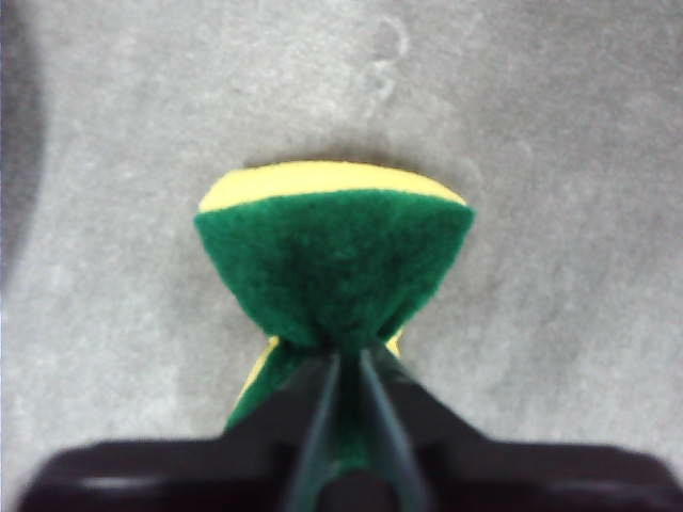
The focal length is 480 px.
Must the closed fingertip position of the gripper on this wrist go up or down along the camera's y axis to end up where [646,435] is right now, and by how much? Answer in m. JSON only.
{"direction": "down", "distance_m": 0.030}

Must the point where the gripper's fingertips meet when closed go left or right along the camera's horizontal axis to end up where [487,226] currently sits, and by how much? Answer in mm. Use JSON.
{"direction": "right", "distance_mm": 41}

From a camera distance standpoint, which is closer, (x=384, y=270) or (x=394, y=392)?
(x=394, y=392)

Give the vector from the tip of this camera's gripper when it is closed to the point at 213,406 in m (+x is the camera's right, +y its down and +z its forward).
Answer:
(-0.041, 0.020, 0.013)

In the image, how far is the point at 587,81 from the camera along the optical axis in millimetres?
140

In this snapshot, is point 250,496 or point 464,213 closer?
point 250,496

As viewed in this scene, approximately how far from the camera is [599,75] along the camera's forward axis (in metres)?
0.140

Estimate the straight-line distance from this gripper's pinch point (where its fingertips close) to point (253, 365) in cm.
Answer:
3.2

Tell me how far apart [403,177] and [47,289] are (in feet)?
0.360

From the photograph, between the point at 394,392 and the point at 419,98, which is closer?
the point at 394,392

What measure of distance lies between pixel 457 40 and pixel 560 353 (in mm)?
98

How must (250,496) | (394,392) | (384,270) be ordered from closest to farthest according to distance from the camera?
(250,496) < (394,392) < (384,270)

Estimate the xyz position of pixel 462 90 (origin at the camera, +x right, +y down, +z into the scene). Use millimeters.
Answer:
(33, -48, 139)

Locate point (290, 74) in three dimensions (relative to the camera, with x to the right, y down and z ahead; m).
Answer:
(-0.017, -0.052, 0.138)

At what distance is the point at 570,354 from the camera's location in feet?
0.482

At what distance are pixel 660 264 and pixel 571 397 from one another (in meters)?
0.048

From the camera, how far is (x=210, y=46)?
5.41 inches

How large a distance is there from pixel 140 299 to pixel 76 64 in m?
0.069

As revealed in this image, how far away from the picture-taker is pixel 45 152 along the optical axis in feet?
0.457

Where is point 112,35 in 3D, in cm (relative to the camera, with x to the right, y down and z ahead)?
(-6.7, -6.2, 13.7)

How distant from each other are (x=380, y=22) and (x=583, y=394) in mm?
126

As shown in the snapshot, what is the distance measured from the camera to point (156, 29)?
5.39 inches

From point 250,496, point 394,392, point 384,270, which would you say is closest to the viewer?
point 250,496

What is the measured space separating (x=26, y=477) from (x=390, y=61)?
167 millimetres

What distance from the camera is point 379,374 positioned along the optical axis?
10.5 centimetres

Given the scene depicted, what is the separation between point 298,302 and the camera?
12.6cm

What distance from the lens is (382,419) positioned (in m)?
0.090
